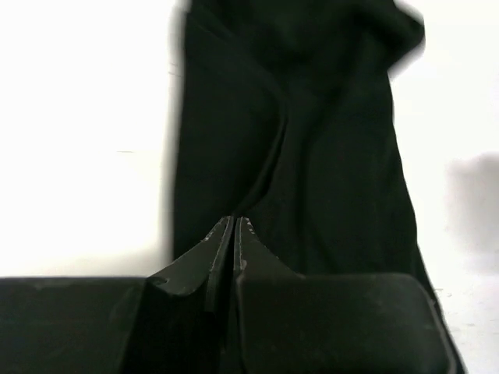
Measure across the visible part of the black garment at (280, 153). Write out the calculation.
Physical size ≈ 16.0 cm
Edge pixels: (178, 153), (398, 153)
Size in the image = 398 - 178 = 220 px
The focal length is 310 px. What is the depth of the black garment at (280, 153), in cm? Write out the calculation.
Depth = focal length · physical size / size in the image = 310 · 16.0 / 220 = 22.5 cm
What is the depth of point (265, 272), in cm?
8.0
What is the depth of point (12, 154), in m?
0.200
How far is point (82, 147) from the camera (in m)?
0.205
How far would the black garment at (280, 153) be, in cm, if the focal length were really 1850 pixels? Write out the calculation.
Depth = focal length · physical size / size in the image = 1850 · 16.0 / 220 = 134.5 cm
